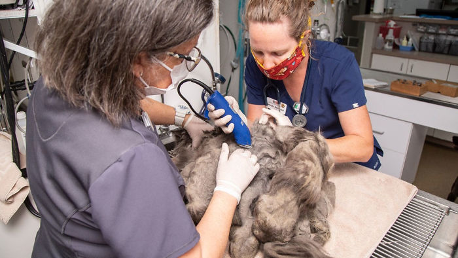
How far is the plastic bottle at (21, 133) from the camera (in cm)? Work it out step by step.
Opposite edges: (21, 111), (21, 153)
True size ≈ 19.3 cm
Size in pixels = 153 - 111 = 42 px
Focal length ≈ 310 px
Distance = focal length * true size / size in pixels = 310 * 19.3 / 42 = 142.5 cm
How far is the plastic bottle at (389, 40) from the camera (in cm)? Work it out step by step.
Opposite edges: (391, 27), (388, 49)
True size ≈ 25.6 cm
Size in pixels = sqrt((391 - 388)^2 + (49 - 27)^2) = 22 px
Distance = focal length * true size / size in pixels = 310 * 25.6 / 22 = 360.7 cm
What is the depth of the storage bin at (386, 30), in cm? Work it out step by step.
Opposite edges: (379, 31), (401, 31)
True size ≈ 25.0 cm
Size in pixels = 401 - 379 = 22 px
Distance = focal length * true size / size in pixels = 310 * 25.0 / 22 = 352.3 cm
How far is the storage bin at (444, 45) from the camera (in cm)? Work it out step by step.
Opposite edges: (443, 35), (443, 54)
True size ≈ 20.2 cm
Size in pixels = 54 - 35 = 19 px
Distance = focal length * true size / size in pixels = 310 * 20.2 / 19 = 329.6 cm
